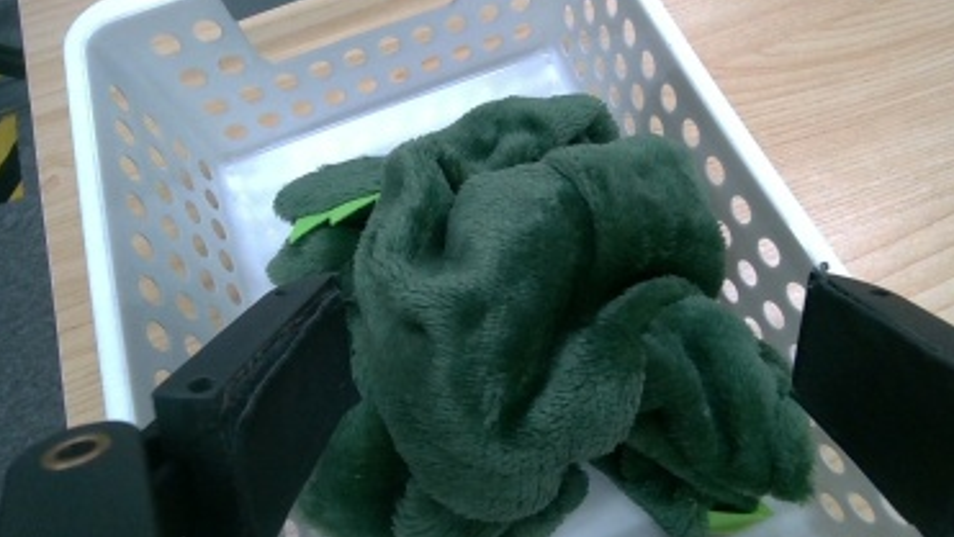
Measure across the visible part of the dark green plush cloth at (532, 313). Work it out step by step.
Physical span ~ 12.6 cm
Opposite edges: (501, 100), (562, 517)
Span in pixels = sqrt((562 - 501)**2 + (517 - 100)**2) = 421 px
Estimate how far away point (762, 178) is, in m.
0.145
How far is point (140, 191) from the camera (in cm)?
16.7
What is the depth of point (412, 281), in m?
0.112
